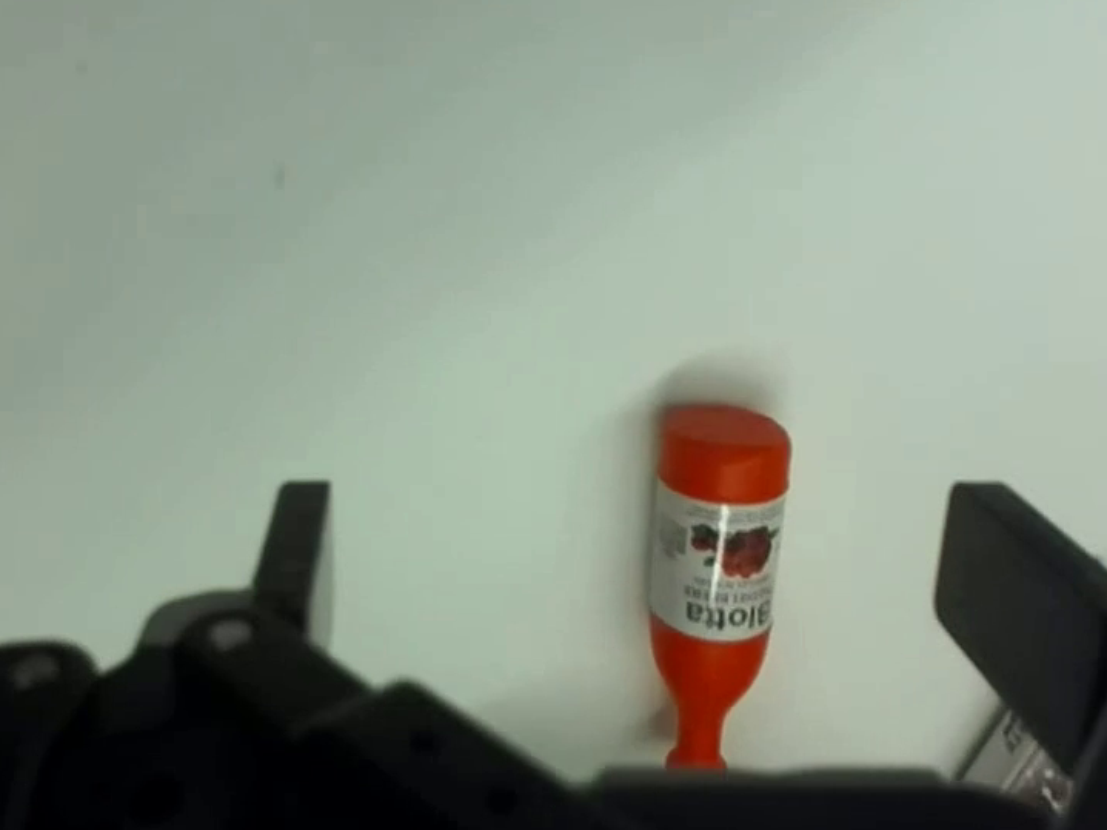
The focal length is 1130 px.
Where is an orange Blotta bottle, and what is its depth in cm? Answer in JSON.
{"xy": [721, 567], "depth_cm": 30.2}
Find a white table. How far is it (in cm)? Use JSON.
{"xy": [284, 268], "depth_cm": 31.3}
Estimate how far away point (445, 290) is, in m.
0.310
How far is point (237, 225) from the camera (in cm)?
31.0
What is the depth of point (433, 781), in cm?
8.7
